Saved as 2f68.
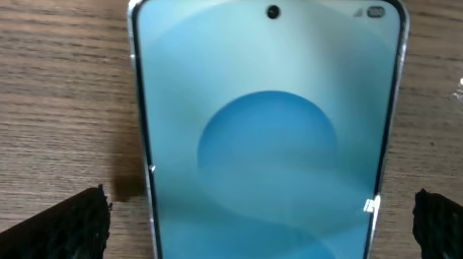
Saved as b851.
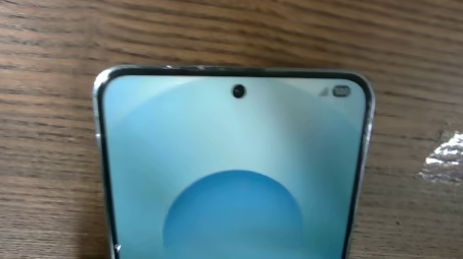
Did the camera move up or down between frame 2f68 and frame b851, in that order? Up.
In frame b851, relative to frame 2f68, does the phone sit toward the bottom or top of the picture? Bottom.
